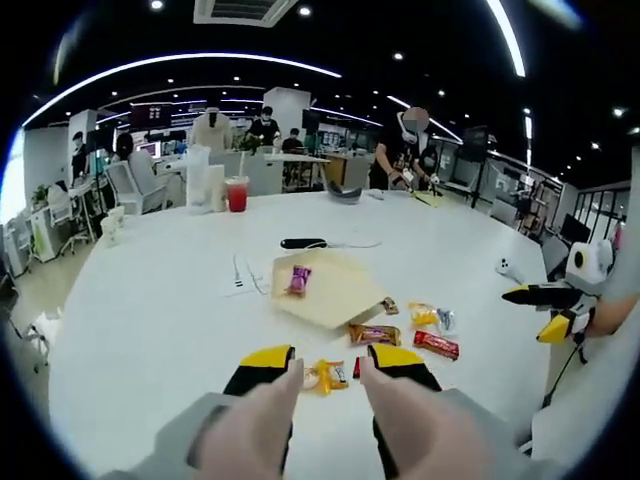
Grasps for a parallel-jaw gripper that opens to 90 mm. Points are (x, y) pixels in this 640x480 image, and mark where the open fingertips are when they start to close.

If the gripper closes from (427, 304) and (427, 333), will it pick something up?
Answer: Yes

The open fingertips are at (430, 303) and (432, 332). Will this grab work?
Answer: Yes

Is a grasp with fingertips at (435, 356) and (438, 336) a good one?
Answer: Yes

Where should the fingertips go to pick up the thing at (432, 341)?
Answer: [[433, 359], [439, 334]]

